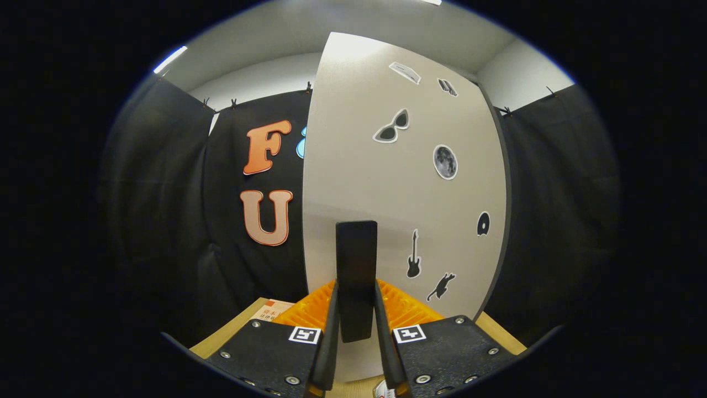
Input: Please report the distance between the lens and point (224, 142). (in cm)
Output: Roughly 78.2 centimetres.
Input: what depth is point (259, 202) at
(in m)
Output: Roughly 0.779 metres.
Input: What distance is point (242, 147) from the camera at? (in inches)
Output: Roughly 30.9 inches.
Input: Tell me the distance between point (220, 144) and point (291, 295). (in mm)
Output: Roughly 1051 millimetres.
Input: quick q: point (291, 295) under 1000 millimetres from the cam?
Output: Yes.
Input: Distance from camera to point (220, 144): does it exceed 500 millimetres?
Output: Yes.
